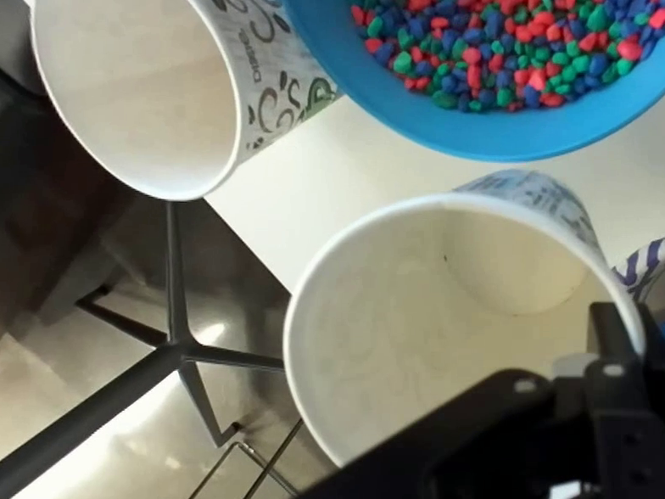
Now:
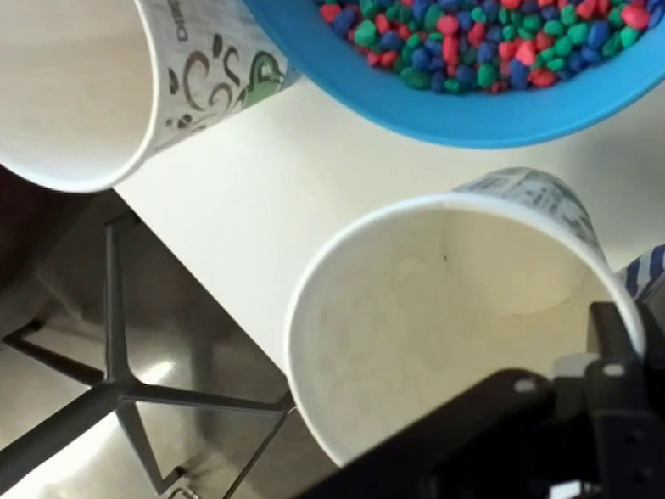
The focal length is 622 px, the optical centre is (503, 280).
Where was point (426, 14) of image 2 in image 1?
[453, 47]
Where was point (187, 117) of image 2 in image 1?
[260, 139]
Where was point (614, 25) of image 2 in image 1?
[611, 57]
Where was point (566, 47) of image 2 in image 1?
[571, 75]
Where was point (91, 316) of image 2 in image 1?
[154, 283]
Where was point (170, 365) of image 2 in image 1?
[226, 328]
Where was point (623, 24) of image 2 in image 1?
[619, 56]
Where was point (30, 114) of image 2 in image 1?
[135, 135]
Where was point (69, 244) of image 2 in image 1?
[133, 215]
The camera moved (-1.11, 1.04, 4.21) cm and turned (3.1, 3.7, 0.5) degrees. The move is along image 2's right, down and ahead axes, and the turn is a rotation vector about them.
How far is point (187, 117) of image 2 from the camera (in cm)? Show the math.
Same point in image 1: (260, 139)
Lens distortion: small
Without the rotation = (260, 139) rotated by (-3.1, -3.7, -0.5) degrees = (214, 173)
Parallax in y = 173 - 117 = 56 px
Pixels from centre = 173 - 280 = -107 px
Depth = (focal length × move down - pixels from centre × move ahead) / parallax = (622 × 1.04 - (-107) × 4.21) / 56 = (646.88 - (-450.47)) / 56 = 1097.35 / 56 = 19.6 cm
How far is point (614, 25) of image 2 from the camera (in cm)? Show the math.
Same point in image 1: (611, 57)
Lens distortion: small
Without the rotation = (611, 57) rotated by (-3.1, -3.7, -0.5) degrees = (567, 95)
Parallax in y = 95 - 25 = 70 px
Pixels from centre = 95 - 280 = -185 px
Depth = (focal length × move down - pixels from centre × move ahead) / parallax = (622 × 1.04 - (-185) × 4.21) / 70 = (646.88 - (-778.85)) / 70 = 1425.73 / 70 = 20.4 cm
